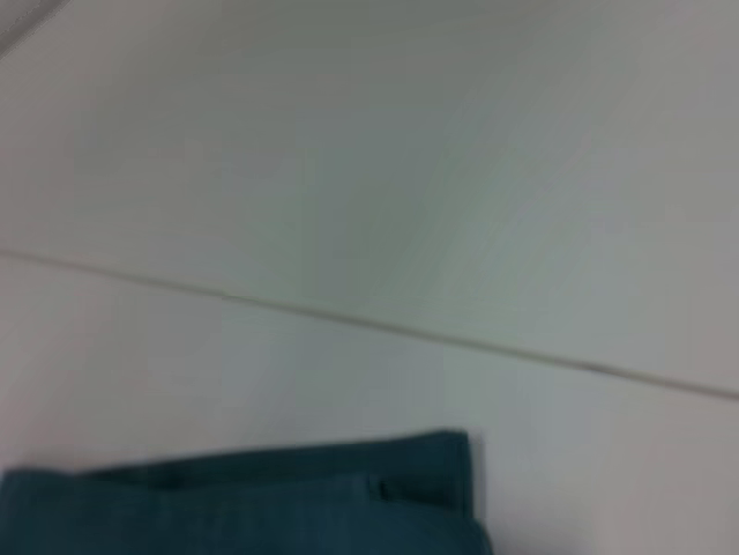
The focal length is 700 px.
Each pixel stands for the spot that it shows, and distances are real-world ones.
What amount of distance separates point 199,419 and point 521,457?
0.17 meters

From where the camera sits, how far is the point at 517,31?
55.7 cm

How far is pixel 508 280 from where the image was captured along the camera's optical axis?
39.1 centimetres

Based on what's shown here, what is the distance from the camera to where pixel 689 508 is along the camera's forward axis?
0.948 feet

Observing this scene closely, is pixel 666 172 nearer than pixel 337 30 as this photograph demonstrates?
Yes

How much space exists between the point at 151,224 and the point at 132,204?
0.115 feet

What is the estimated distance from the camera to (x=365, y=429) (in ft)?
1.14

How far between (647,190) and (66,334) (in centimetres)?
36.6

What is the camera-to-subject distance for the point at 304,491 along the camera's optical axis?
1.069ft

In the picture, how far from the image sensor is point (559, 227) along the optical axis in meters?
0.41

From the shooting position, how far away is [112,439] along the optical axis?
1.252 feet

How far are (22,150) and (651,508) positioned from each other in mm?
569

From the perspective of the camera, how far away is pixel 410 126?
19.98 inches

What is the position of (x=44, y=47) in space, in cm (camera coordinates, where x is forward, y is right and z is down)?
(74.4, -35.0, -24.5)

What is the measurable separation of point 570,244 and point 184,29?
48.1cm

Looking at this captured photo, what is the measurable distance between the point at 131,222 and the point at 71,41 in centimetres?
34.3

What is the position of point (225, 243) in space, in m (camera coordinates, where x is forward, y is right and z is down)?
(0.468, -0.101, -0.025)

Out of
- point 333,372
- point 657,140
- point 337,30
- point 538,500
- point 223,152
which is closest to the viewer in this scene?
point 538,500

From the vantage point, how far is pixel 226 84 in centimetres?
60.7

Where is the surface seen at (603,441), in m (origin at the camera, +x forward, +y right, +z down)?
(0.317, 0.102, 0.072)

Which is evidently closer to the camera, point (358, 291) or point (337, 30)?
point (358, 291)

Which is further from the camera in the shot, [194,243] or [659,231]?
[194,243]

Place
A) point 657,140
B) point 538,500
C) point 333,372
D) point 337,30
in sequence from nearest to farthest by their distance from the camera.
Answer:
1. point 538,500
2. point 333,372
3. point 657,140
4. point 337,30
